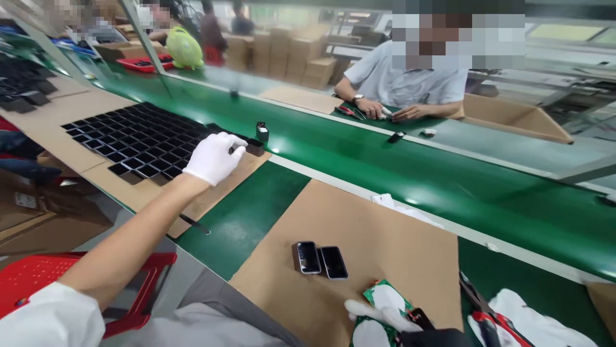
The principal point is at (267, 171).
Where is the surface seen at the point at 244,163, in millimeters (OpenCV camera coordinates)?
(-69, -32, 471)

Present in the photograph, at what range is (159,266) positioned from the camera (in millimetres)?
814

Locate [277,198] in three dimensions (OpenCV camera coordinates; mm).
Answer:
(24, 88, 396)

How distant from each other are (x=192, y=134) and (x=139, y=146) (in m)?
0.15

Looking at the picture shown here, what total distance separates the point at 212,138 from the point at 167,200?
16.4cm

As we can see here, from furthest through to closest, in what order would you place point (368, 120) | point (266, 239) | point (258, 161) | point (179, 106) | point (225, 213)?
point (179, 106)
point (368, 120)
point (258, 161)
point (225, 213)
point (266, 239)

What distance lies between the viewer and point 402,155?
602 millimetres

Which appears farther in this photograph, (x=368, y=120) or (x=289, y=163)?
(x=368, y=120)

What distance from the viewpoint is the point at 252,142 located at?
19.27 inches

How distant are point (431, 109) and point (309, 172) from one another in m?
0.72

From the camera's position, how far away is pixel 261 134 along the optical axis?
0.56 meters

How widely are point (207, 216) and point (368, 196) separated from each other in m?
0.40

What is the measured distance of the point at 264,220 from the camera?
355 mm

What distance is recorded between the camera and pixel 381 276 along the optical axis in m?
0.29

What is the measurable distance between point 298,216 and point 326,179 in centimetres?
16.7

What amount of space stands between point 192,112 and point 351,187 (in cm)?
120.3

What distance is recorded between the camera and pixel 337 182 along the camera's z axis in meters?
0.44

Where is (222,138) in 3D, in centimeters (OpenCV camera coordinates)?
(-8.6, -8.4, 30.1)

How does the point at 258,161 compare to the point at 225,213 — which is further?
the point at 258,161

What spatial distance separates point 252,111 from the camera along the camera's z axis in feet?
2.63

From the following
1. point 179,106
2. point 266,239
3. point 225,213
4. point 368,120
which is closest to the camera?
point 266,239

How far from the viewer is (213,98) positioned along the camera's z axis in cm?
93.5

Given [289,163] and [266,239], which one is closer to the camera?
[266,239]
